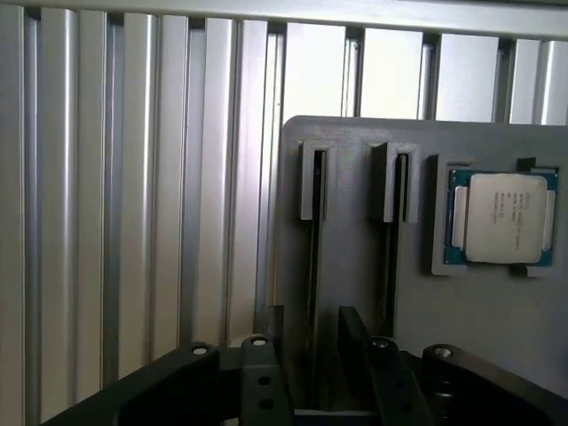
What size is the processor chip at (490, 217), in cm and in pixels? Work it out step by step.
True size ≈ 5.1 cm
Endpoints: (448, 216), (552, 220)
Size in the image = √((552 − 448)² + (220 − 216)²) = 104 px
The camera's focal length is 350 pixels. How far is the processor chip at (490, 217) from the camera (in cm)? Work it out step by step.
Depth = focal length × true size ÷ size in the image = 350 × 5.1 ÷ 104 = 17.2 cm
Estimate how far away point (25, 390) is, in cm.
18.1
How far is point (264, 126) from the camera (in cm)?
17.8
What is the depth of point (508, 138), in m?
0.174
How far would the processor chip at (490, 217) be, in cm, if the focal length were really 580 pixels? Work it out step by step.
Depth = focal length × true size ÷ size in the image = 580 × 5.1 ÷ 104 = 28.4 cm
